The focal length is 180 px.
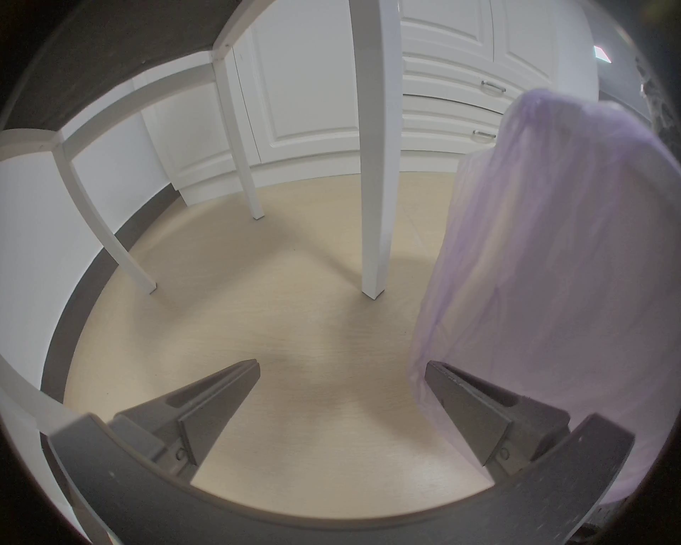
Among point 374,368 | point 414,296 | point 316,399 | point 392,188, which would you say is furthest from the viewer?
point 414,296

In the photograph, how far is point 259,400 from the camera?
6.96 inches

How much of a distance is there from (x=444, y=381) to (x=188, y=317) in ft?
1.207

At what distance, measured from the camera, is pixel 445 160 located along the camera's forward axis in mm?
561

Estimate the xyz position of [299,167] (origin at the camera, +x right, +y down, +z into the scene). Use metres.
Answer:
(-0.143, -0.368, 0.579)

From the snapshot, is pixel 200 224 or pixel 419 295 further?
pixel 200 224

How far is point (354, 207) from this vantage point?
17.54 inches

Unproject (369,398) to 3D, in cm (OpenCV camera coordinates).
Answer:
(3.2, 13.6, 17.5)

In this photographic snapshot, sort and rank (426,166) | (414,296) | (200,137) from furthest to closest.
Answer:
1. (426,166)
2. (200,137)
3. (414,296)

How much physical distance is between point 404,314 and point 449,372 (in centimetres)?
17.3

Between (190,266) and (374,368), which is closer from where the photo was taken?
(374,368)

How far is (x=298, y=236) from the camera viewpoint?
1.246 ft

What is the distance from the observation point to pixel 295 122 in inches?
17.87

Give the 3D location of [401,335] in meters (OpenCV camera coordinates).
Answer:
(0.078, 0.079, 0.222)

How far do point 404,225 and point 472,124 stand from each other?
1.727ft

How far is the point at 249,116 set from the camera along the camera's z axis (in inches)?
16.42

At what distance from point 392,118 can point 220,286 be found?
354 mm

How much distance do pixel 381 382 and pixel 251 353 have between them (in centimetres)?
16.8

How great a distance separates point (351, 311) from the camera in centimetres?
25.2

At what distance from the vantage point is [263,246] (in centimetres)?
37.1

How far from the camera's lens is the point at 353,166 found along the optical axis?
1.940 ft

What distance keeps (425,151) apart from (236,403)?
0.766 meters

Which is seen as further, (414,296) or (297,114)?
(297,114)
